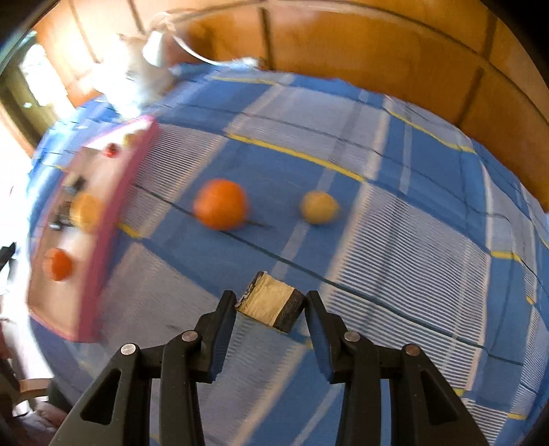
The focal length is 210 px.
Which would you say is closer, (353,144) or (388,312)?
(388,312)

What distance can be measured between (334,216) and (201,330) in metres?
0.129

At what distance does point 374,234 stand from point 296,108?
19.7 cm

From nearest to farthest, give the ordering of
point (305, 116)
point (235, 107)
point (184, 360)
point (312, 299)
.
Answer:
point (184, 360), point (312, 299), point (305, 116), point (235, 107)

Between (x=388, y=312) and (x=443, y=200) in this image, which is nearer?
(x=388, y=312)

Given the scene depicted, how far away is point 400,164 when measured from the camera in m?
0.192

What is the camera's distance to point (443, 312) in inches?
5.03

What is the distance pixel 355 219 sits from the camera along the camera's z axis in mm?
171

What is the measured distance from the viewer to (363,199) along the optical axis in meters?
0.179

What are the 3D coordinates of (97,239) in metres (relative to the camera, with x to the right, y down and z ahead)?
(-0.166, -0.001, 0.152)

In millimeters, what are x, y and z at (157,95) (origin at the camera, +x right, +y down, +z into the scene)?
(-226, -290, 306)

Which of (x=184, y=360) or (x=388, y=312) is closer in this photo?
(x=184, y=360)

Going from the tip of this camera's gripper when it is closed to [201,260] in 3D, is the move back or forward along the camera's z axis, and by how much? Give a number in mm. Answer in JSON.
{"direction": "forward", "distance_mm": 39}

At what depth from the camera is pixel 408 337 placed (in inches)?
4.92

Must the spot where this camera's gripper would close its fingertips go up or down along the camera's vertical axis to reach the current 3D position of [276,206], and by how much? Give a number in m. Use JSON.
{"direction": "up", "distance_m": 0.066}

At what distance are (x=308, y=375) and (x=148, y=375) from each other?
106mm

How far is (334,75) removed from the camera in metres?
0.290

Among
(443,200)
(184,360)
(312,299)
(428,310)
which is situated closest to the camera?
(184,360)

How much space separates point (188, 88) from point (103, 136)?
0.191m

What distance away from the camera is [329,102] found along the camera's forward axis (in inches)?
9.68

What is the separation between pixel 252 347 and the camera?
137mm

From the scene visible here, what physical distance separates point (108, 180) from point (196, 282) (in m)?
0.214

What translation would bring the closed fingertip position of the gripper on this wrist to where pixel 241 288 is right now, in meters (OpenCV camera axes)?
(-0.023, 0.001, 0.027)

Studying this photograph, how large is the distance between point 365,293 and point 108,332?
229 mm

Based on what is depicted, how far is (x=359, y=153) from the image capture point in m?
0.202

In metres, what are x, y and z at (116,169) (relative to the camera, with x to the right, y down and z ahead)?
(-0.219, -0.100, 0.230)

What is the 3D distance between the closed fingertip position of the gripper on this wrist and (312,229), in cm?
7.1
